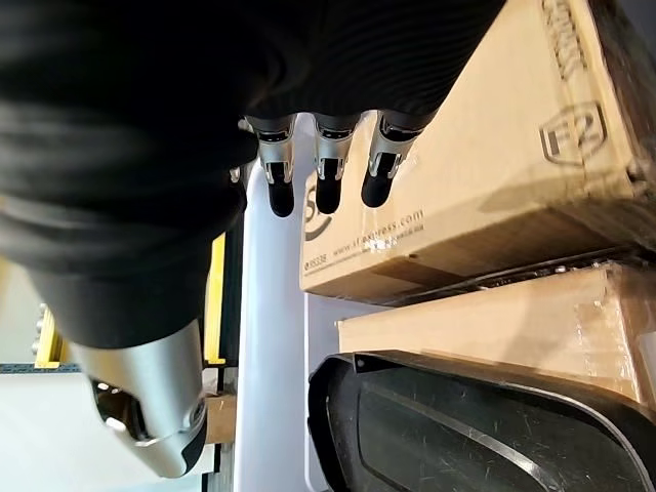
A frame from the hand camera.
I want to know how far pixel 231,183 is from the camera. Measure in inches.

2.5

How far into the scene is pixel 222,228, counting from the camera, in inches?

2.5

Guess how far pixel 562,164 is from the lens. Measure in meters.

0.154

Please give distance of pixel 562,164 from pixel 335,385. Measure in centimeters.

27.2

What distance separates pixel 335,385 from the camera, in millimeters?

338

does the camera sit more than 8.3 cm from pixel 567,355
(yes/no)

yes

